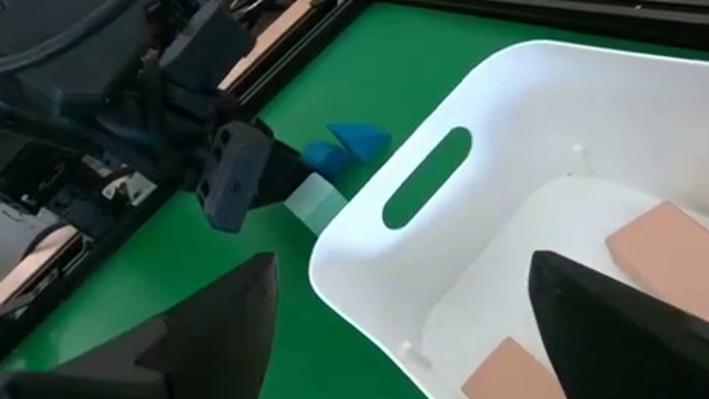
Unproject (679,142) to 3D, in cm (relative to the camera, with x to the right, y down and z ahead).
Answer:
(12.1, -2.1, 18.2)

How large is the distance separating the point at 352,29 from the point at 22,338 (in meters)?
0.444

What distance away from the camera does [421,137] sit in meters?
0.210

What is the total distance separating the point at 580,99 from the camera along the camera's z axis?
20.3cm

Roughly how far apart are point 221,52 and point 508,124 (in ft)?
0.595

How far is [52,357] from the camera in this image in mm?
428

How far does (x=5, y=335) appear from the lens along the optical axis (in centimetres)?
47.0

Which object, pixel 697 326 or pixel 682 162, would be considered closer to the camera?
pixel 697 326

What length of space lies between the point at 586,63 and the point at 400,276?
0.375 ft

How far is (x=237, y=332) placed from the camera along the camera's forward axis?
0.263 feet

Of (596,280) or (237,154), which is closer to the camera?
(596,280)

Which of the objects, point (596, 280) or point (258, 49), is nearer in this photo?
point (596, 280)

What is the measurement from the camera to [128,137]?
27.8 centimetres

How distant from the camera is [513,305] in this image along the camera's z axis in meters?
0.221

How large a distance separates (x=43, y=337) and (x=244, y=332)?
47.4cm

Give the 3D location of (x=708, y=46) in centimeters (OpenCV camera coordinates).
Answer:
(18.2, -7.9, 25.0)

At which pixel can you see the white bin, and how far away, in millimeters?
[474, 110], 213 millimeters

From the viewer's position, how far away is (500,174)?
231 millimetres
